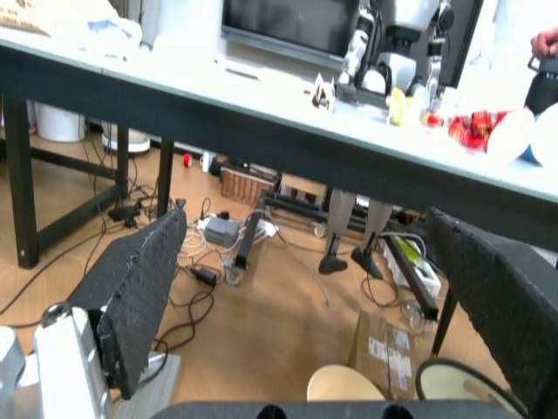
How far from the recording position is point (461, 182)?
0.27 meters

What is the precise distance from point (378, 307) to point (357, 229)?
0.58 metres

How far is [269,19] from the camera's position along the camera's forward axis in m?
2.36

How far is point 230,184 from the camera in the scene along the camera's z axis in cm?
222.8

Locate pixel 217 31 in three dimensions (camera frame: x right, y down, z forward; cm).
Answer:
(-54.9, -121.0, 254.0)

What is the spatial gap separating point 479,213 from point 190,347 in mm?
1035

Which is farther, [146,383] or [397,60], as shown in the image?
[397,60]

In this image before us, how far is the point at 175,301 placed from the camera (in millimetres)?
1245

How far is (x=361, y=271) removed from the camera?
182.4 centimetres

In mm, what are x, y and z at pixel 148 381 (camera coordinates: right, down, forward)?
(-409, 404, 879)

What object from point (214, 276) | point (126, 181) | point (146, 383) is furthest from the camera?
point (126, 181)

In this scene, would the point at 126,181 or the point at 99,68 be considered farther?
the point at 126,181

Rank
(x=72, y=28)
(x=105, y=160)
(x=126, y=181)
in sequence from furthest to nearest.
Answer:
(x=105, y=160) > (x=126, y=181) > (x=72, y=28)

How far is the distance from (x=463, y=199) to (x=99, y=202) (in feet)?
5.94

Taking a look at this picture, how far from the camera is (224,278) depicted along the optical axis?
1452mm

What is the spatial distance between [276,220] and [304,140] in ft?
6.04

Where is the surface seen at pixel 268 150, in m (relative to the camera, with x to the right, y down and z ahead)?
(-0.010, -0.046, 0.293)

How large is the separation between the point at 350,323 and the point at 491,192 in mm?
1234

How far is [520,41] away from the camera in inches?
68.41

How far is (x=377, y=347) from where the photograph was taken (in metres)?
0.96

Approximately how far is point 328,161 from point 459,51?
8.470 feet

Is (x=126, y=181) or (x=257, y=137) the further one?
(x=126, y=181)

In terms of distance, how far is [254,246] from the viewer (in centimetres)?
176.7
